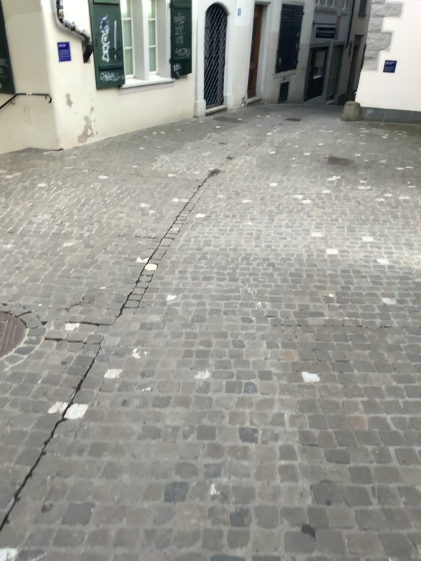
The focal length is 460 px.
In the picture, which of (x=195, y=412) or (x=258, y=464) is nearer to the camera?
(x=258, y=464)

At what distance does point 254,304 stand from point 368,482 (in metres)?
1.57

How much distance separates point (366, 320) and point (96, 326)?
1726 millimetres

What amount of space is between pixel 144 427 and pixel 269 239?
2.60 meters

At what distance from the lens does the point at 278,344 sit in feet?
8.98

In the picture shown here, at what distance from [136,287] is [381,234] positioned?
242cm

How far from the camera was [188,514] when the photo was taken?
1.66 m

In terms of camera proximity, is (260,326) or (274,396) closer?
(274,396)

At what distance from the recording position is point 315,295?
131 inches

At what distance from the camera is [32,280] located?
3502 millimetres

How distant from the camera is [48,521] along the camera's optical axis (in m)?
1.65

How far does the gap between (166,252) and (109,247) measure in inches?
20.3

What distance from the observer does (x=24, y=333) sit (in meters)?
2.82

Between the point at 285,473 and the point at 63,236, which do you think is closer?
the point at 285,473

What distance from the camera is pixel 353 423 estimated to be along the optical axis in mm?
2094

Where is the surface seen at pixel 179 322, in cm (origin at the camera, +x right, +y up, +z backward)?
(-19, -31, -301)

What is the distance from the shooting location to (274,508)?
1.68 metres

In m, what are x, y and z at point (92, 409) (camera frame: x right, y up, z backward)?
(-0.56, -0.64, -2.21)

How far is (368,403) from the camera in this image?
222 centimetres

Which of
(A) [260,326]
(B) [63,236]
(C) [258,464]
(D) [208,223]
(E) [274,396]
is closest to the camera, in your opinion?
(C) [258,464]

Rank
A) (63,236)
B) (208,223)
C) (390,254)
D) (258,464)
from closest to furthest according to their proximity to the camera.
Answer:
(258,464) → (390,254) → (63,236) → (208,223)

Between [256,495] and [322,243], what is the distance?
2.85m

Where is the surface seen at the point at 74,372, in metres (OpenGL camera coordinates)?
(-0.72, -0.53, -2.49)
